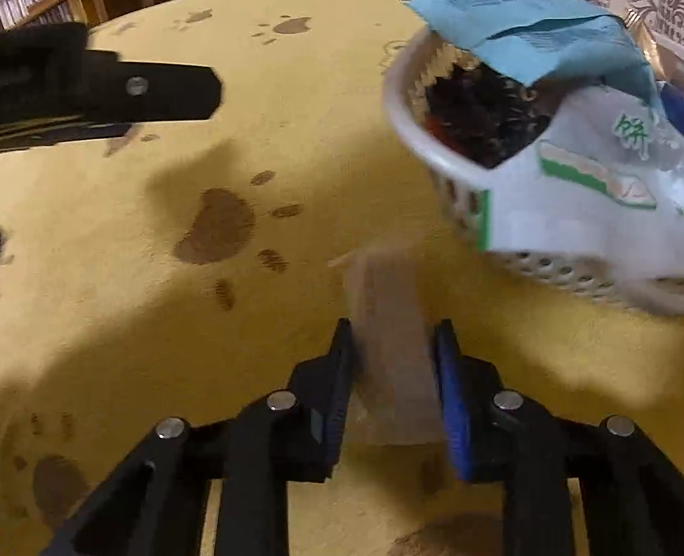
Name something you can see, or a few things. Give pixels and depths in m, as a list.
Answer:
- crinkled light-blue packet (534, 31): 0.087 m
- slim snack bar (388, 327): 0.119 m

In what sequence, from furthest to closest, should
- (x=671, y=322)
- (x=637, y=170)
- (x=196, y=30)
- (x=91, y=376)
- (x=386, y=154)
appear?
(x=196, y=30) > (x=386, y=154) > (x=91, y=376) > (x=671, y=322) > (x=637, y=170)

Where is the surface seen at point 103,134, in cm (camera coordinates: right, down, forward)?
(-13.3, -7.2, 16.0)

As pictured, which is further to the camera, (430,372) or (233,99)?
(233,99)

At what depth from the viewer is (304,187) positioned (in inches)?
6.82

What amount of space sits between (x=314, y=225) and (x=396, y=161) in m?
0.054

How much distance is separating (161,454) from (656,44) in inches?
10.28

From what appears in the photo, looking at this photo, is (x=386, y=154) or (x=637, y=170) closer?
(x=637, y=170)

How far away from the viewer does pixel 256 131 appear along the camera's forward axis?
201 mm

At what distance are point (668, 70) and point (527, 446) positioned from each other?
201 millimetres

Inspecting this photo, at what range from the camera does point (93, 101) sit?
7.5cm

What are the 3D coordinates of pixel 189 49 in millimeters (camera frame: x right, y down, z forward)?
(-158, -215, 290)

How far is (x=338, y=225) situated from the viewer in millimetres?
159

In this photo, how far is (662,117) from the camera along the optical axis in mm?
65

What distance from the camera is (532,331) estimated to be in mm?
122

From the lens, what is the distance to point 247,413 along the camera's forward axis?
8.0 cm

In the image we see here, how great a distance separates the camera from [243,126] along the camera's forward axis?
8.12 inches

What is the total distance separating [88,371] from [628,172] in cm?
20.7
